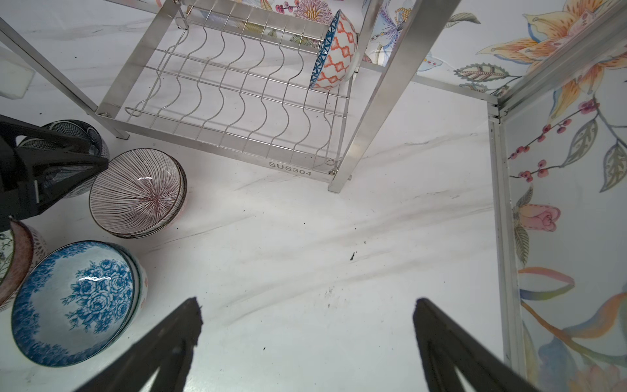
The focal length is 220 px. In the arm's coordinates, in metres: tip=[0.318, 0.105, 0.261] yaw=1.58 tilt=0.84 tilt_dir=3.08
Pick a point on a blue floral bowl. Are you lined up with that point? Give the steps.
Blue floral bowl: at (74, 302)
Going straight down, the gripper lands at: (291, 286)
Error right in the picture ~ -0.271 m
Error up in the picture ~ -0.013 m
Picture right, in the arm's axes = (cos(yaw), sin(yaw)) = (cos(1.58), sin(1.58)) = (-0.009, 1.000)
Picture up, in the arm's axes = (-sin(yaw), cos(yaw)) = (-1.000, -0.009)
Move = error right * picture right + error up * picture up = -0.271 * (-0.009, 1.000) + (-0.013) * (-1.000, -0.009) = (0.015, -0.271) m
New position = tip + move = (0.318, 0.105) + (0.015, -0.271) = (0.333, -0.166) m
Length of the move = sqrt(0.015**2 + (-0.271)**2) = 0.271 m
Lined up (within 0.02 m)? 0.271 >= 0.02, so no
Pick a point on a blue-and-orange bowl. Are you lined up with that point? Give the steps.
Blue-and-orange bowl: at (334, 51)
Going straight down, the gripper lands at: (291, 286)
Error right in the picture ~ 0.057 m
Error up in the picture ~ 0.300 m
Picture right, in the arm's axes = (cos(yaw), sin(yaw)) = (cos(1.58), sin(1.58)) = (-0.009, 1.000)
Picture up, in the arm's axes = (-sin(yaw), cos(yaw)) = (-1.000, -0.009)
Move = error right * picture right + error up * picture up = 0.057 * (-0.009, 1.000) + 0.300 * (-1.000, -0.009) = (-0.301, 0.054) m
New position = tip + move = (0.318, 0.105) + (-0.301, 0.054) = (0.017, 0.159) m
Length of the move = sqrt((-0.301)**2 + 0.054**2) = 0.306 m
Lined up (within 0.02 m)? 0.306 >= 0.02, so no
